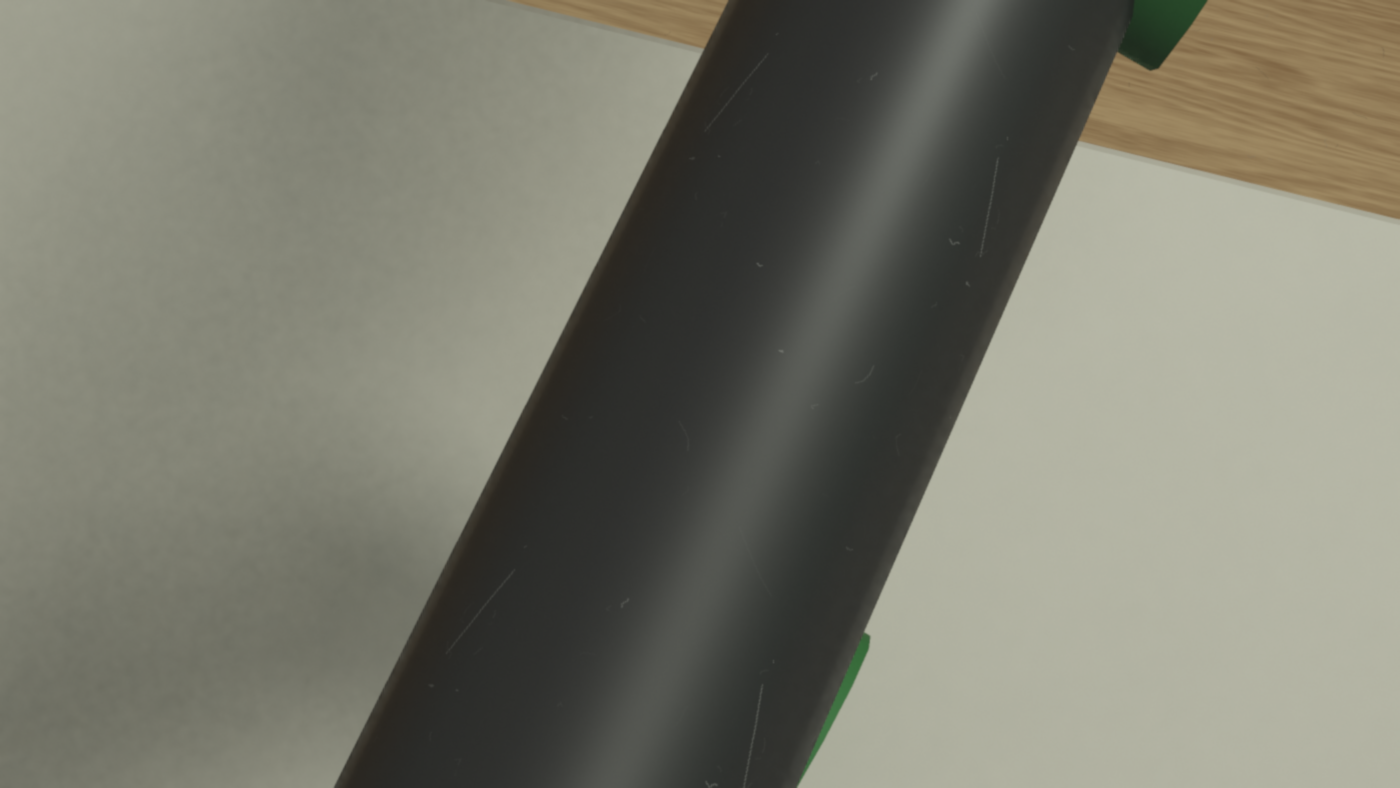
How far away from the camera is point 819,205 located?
27.7 centimetres

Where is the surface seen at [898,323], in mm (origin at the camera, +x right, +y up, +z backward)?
(21, 8, -277)

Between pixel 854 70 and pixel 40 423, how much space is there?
45.8 centimetres

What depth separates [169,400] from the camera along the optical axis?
2.284 feet

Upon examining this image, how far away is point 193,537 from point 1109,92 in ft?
2.935

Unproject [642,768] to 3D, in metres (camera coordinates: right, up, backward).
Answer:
(-0.006, -0.037, -0.256)

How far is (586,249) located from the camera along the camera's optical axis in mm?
704

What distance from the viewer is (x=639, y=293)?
27.8cm

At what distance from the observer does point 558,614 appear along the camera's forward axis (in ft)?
0.856

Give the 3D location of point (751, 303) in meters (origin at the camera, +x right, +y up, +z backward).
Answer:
(0.005, 0.010, -0.272)

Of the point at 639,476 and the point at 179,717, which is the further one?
the point at 179,717

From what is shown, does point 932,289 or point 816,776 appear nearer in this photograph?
point 932,289

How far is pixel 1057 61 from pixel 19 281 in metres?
0.464

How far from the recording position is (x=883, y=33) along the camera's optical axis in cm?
28.4

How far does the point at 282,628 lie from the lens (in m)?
0.691

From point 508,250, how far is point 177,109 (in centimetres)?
9.9

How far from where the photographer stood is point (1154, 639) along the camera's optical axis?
697 millimetres

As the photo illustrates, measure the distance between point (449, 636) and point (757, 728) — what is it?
33 mm

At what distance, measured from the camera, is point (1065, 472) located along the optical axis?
2.300 ft
